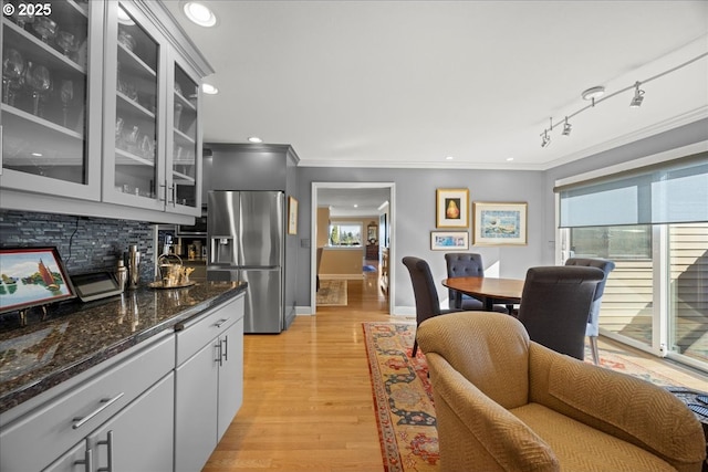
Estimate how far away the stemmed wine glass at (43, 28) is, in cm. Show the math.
Edges: (45, 17), (45, 42)
Physical size: about 9.2 cm
Size in the image = 42 - 17 = 25 px
Focal length: about 280 px
Distance from the camera = focal length * physical size / size in the image = 280 * 9.2 / 25 = 103.0 cm
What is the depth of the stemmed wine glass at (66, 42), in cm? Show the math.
Edges: (66, 31), (66, 55)
Physical size: about 9.2 cm
Size in the image = 55 - 31 = 24 px
Distance from the camera = focal length * physical size / size in the image = 280 * 9.2 / 24 = 107.3 cm
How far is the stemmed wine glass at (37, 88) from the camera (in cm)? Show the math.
Edges: (38, 63), (38, 116)
Physical size: about 19.0 cm
Size in the image = 116 - 63 = 53 px
Distance from the camera = focal length * physical size / size in the image = 280 * 19.0 / 53 = 100.4 cm
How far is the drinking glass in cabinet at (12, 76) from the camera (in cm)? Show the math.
Edges: (13, 48), (12, 105)
Physical size: about 19.1 cm
Size in the image = sqrt((13 - 12)^2 + (105 - 48)^2) = 57 px
Distance from the camera = focal length * physical size / size in the image = 280 * 19.1 / 57 = 93.8 cm
